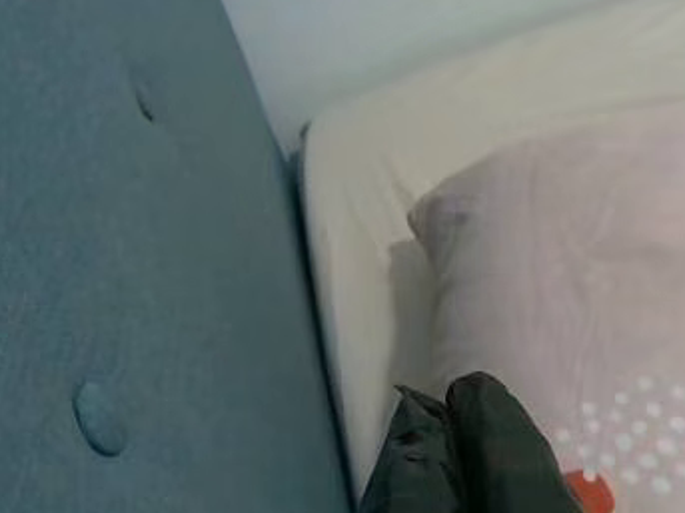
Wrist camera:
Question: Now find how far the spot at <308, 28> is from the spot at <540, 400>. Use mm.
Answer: 629 millimeters

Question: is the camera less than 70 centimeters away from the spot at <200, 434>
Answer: Yes

